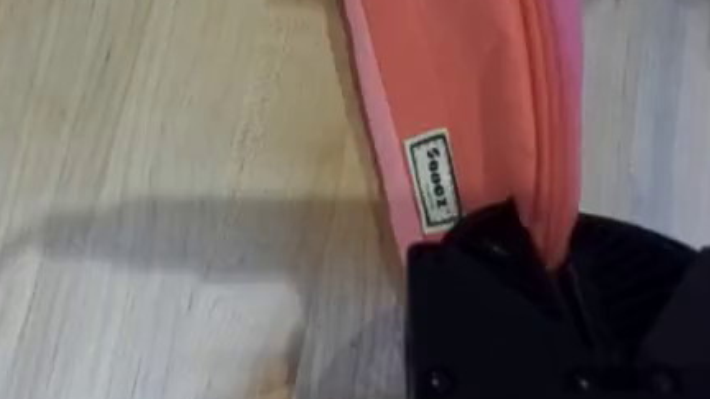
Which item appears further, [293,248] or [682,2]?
[682,2]

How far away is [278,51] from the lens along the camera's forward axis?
0.877 ft

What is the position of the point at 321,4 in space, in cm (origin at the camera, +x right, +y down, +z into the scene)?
(-1.5, -8.9, 27.3)

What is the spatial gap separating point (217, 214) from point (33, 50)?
10.0 centimetres

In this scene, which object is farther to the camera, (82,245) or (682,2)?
(682,2)

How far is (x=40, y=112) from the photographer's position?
0.251 metres

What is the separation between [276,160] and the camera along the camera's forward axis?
26.0 centimetres

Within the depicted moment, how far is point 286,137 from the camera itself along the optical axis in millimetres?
262

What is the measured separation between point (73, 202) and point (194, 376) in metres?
0.085

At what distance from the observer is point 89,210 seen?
9.76 inches

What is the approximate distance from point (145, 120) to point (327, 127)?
0.076m

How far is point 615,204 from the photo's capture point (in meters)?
0.277

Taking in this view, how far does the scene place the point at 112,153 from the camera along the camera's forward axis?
9.93 inches

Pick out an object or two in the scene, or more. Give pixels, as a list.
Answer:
- small white label [433,181]

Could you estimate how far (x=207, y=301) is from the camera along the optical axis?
24.9 cm

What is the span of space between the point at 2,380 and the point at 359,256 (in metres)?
0.142

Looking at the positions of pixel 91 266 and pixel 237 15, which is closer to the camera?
pixel 91 266

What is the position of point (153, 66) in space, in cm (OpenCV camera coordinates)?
(-8.5, -5.7, 25.9)
